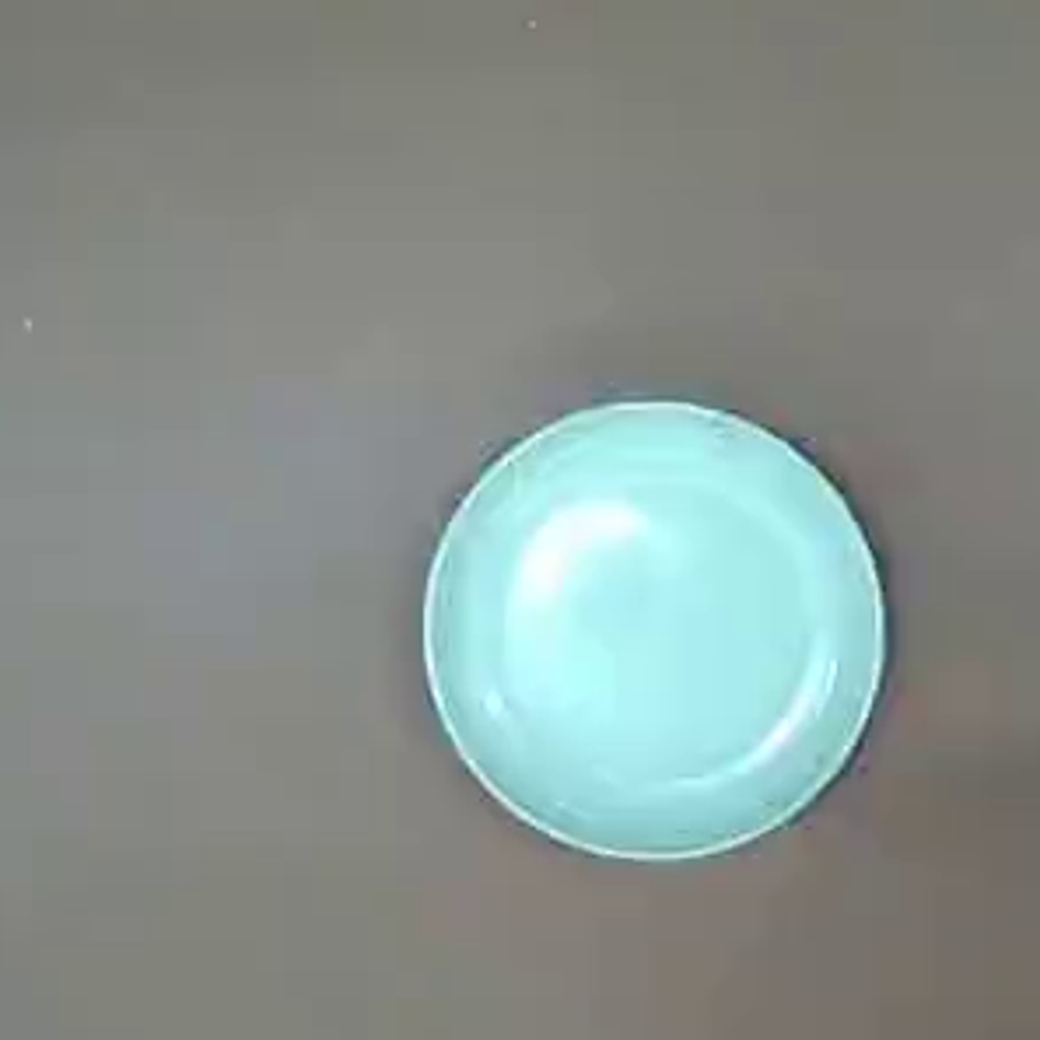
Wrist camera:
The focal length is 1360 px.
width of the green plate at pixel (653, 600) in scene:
201 mm
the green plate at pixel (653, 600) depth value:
603 mm
